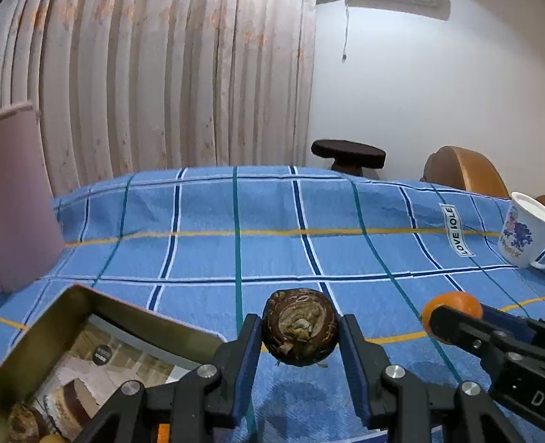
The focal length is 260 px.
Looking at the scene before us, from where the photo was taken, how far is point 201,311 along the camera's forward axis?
7.86 inches

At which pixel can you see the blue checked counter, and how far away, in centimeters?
(211, 255), 27.1 centimeters

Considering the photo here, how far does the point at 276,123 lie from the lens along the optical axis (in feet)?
6.529

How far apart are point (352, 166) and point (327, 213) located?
1.820 meters

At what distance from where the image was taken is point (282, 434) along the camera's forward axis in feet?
0.366

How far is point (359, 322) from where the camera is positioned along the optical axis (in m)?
0.191

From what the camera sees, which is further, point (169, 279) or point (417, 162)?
point (417, 162)

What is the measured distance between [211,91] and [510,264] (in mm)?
1364

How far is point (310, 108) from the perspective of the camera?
7.931 ft

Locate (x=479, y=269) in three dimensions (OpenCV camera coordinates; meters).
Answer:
(0.268, 0.054, 0.257)

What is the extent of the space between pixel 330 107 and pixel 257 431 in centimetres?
261.1

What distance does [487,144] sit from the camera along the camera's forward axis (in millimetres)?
1724

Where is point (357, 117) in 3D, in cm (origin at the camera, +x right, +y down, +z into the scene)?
(78.0, -101.8, 227.5)

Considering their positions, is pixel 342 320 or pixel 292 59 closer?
pixel 342 320

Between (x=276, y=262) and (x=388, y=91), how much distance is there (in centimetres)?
241.7

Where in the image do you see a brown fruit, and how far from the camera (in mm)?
(300, 328), 105 mm

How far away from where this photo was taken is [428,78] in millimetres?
1793

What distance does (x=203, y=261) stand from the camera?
26.2 centimetres

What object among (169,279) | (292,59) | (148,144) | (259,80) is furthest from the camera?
(292,59)

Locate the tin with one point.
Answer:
(24, 344)
